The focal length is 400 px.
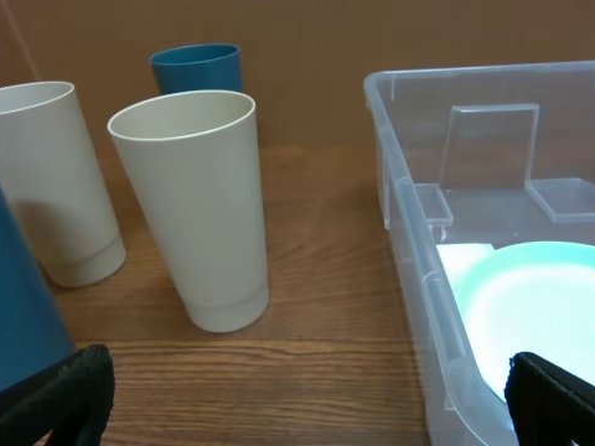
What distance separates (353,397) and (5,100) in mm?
355

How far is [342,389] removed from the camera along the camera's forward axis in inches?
10.50

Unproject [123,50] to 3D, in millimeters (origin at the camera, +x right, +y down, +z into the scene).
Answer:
(-238, -237, 559)

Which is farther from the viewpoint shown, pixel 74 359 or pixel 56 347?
pixel 56 347

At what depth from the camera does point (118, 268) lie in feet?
1.308

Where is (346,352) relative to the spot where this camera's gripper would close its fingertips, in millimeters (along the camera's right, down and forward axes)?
(33, 60, 196)

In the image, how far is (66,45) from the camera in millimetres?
562

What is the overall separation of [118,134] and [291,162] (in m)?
0.332

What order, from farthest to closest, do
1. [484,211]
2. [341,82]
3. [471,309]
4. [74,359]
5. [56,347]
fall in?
1. [341,82]
2. [484,211]
3. [471,309]
4. [56,347]
5. [74,359]

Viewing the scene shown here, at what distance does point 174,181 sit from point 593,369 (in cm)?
28.3

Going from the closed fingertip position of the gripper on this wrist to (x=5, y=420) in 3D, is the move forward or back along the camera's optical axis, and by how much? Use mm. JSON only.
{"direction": "back", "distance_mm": 31}

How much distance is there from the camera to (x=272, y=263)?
0.386 m

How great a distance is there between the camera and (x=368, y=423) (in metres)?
0.246

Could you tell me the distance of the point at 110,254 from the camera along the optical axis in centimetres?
38.7

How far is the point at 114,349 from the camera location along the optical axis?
1.028 feet

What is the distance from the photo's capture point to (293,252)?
0.396m

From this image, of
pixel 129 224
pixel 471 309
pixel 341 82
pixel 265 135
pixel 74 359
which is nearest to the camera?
pixel 74 359

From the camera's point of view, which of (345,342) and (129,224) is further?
(129,224)

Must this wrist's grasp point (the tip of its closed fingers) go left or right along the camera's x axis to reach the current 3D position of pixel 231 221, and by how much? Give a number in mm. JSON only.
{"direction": "left", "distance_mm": 45}

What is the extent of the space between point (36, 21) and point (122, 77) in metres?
0.122

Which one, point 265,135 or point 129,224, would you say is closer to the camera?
point 129,224

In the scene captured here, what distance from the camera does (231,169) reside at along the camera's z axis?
0.786 ft

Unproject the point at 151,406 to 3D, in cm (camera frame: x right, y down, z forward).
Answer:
(-9.6, 12.2, 27.0)

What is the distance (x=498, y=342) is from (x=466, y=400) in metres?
0.177

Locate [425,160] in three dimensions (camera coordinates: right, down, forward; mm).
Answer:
(146, -71, 451)

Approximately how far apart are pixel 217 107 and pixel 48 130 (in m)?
0.127

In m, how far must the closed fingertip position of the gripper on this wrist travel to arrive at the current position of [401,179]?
0.158
